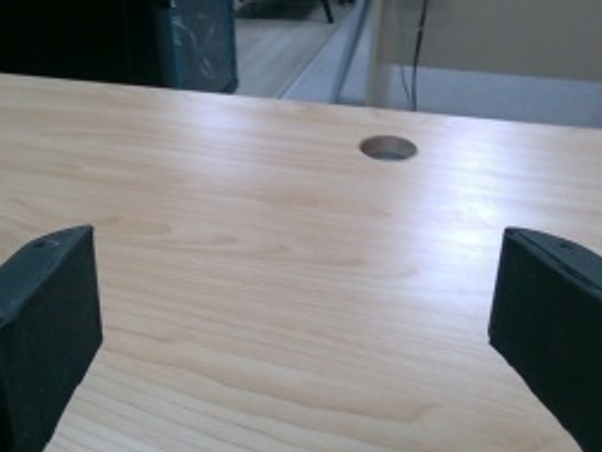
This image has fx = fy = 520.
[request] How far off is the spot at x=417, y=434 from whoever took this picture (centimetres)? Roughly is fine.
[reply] I'd say 24 cm.
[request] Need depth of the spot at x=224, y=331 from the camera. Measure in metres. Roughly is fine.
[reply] I'd estimate 0.28 m.
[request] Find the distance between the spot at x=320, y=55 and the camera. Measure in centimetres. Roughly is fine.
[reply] About 268 cm from the camera.
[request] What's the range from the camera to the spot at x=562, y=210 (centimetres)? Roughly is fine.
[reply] I'd say 39 cm.
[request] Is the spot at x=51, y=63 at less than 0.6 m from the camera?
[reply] no
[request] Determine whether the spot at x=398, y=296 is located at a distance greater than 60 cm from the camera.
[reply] no
